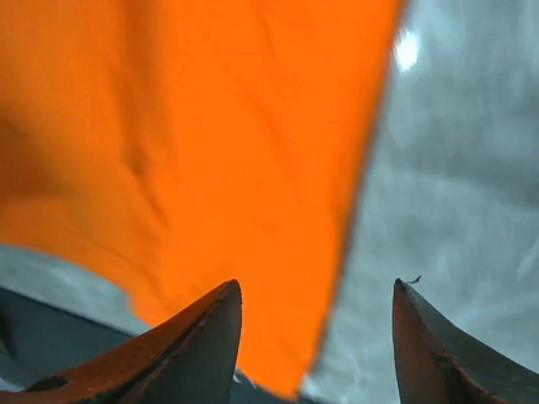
Q1. how much do we shift the wrist sideways to center the fingers on the orange cloth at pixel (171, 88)
Use centimeters.
A1. left by 6cm

Q2. Estimate how much forward motion is left before the fingertips come level with the orange cloth. Use centimeters.
A2. about 9cm

